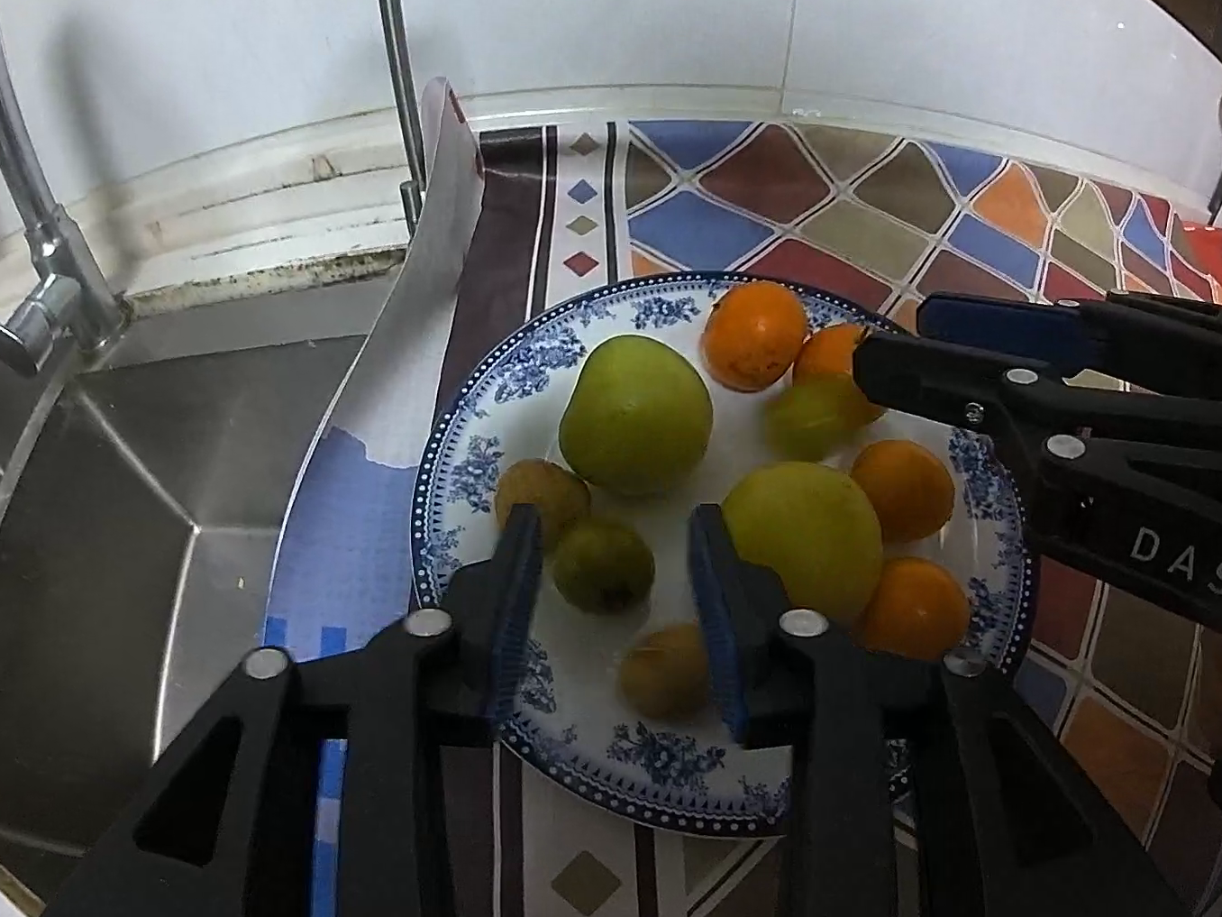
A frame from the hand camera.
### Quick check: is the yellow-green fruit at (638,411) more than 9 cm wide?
No.

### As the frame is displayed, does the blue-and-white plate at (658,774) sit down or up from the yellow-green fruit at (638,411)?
Down.

